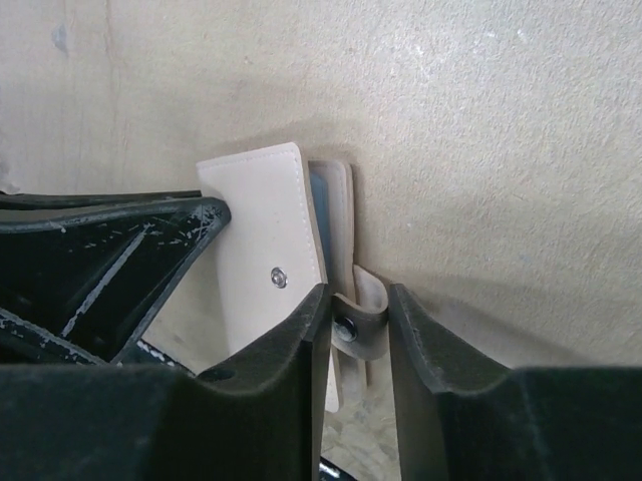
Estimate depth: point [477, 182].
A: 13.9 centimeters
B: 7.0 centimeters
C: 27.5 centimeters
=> A
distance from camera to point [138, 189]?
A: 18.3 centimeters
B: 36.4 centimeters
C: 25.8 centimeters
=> C
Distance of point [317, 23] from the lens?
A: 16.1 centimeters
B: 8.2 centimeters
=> A
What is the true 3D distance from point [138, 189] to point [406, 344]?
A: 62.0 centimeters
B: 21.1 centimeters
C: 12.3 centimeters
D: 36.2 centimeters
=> B
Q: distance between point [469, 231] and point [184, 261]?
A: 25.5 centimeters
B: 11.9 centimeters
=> B
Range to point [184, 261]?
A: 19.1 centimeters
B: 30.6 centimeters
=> A
